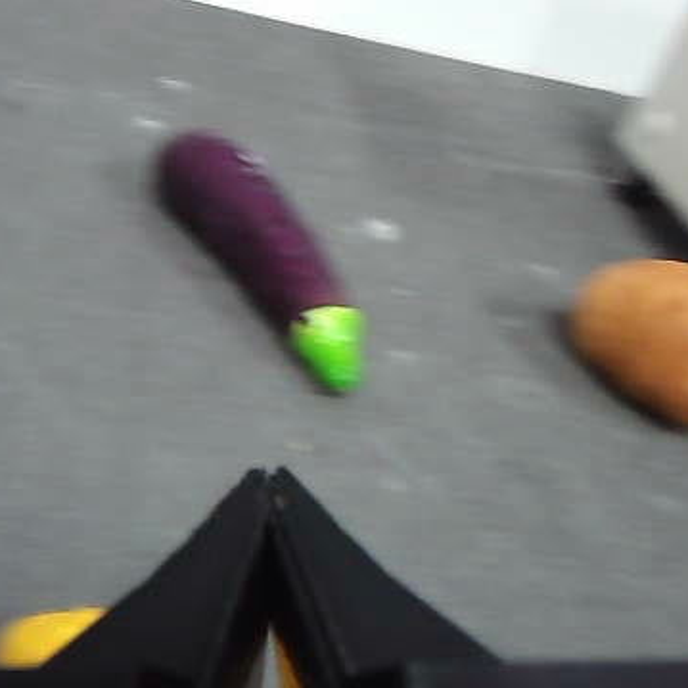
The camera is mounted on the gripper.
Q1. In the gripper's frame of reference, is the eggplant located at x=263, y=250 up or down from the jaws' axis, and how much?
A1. down 2.7 centimetres

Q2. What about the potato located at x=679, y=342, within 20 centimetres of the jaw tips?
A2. no

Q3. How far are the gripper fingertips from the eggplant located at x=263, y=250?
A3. 24.5 centimetres

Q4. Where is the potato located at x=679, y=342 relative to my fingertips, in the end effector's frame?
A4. right 16.9 centimetres, down 6.3 centimetres and forward 23.0 centimetres

